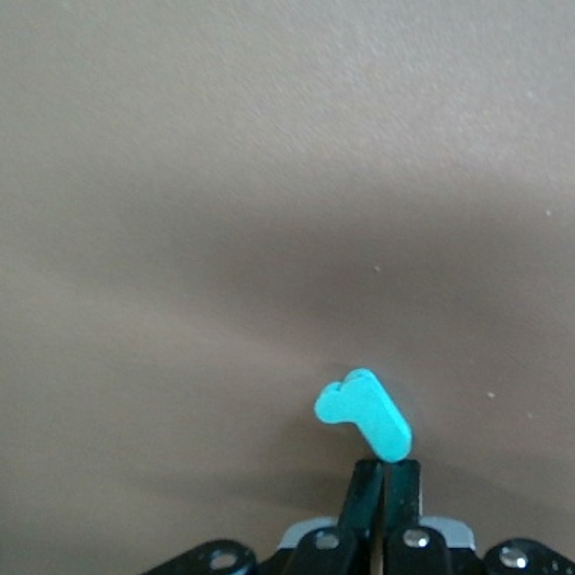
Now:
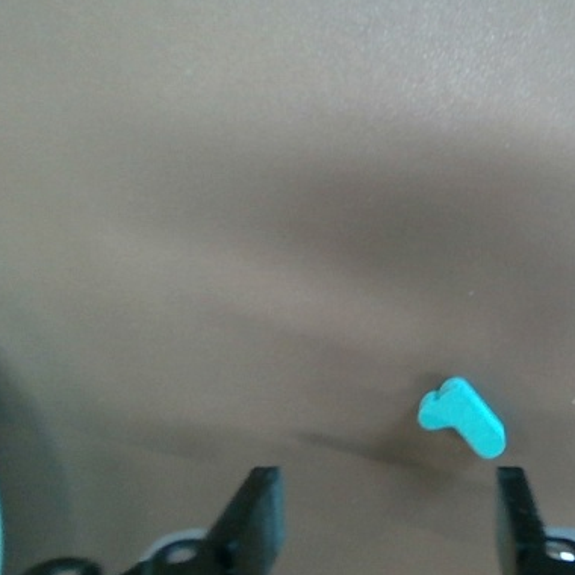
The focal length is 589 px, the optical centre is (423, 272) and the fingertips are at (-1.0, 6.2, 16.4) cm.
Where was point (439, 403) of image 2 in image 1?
[341, 393]
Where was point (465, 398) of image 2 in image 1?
[371, 391]
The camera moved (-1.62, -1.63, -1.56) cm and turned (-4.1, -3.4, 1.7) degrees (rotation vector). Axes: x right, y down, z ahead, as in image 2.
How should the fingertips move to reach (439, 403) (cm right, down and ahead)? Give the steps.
In image 1: (341, 393)
Lens distortion: small
With the camera's turn undone = (341, 393) rotated by (4.1, 3.4, -1.7) degrees = (380, 351)
Parallax in x = 380 − 439 = -59 px
Pixels from centre = 380 − 423 = -43 px
Depth = (focal length × move right − pixels from centre × move ahead) / parallax = (589 × (-1.62) − (-43) × (-1.56)) / (-59) = (-954.18 − 67.08) / (-59) = -1021.26 / (-59) = 17.3 cm
Right of the camera = (x − centre x) × depth / focal length = (439 − 423) × 17.3 / 589 = 0.5 cm
Down from the camera = (y − centre y) × depth / focal length = (403 − 272) × 17.3 / 589 = 3.8 cm
Offset = (right, down, depth) − fingertips = (0.5, 3.8, 17.3) − (-1.0, 6.2, 16.4) = (1.5, -2.4, 0.9) cm
Would the fingertips close on that exact spot? no
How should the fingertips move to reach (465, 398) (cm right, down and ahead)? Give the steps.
In image 1: (371, 391)
Lens distortion: small
With the camera's turn undone = (371, 391) rotated by (4.1, 3.4, -1.7) degrees = (409, 348)
Parallax in x = 409 − 465 = -56 px
Pixels from centre = 409 − 423 = -14 px
Depth = (focal length × move right − pixels from centre × move ahead) / parallax = (589 × (-1.62) − (-14) × (-1.56)) / (-56) = (-954.18 − 21.84) / (-56) = -976.02 / (-56) = 17.4 cm
Right of the camera = (x − centre x) × depth / focal length = (465 − 423) × 17.4 / 589 = 1.2 cm
Down from the camera = (y − centre y) × depth / focal length = (398 − 272) × 17.4 / 589 = 3.7 cm
Offset = (right, down, depth) − fingertips = (1.2, 3.7, 17.4) − (-1.0, 6.2, 16.4) = (2.2, -2.5, 1.0) cm
Would the fingertips close on that exact spot? no
